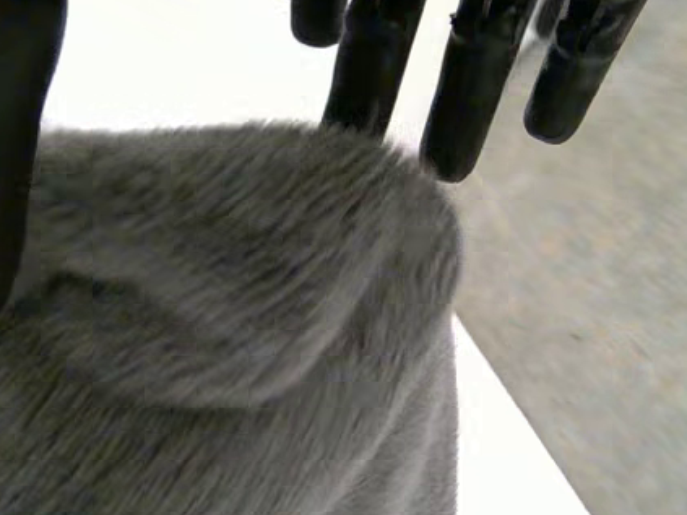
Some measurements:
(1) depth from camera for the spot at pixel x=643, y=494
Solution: 643 mm
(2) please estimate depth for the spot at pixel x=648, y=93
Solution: 773 mm
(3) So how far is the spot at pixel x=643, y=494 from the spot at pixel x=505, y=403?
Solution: 157 mm
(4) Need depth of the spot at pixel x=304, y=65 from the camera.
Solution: 784 mm
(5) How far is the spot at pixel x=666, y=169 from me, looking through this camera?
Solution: 731 mm
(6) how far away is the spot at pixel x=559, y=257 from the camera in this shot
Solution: 778 mm
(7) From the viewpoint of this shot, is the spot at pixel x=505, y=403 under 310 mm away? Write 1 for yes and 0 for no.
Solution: 0
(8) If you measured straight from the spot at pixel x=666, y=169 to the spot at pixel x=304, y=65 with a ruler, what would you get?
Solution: 428 mm
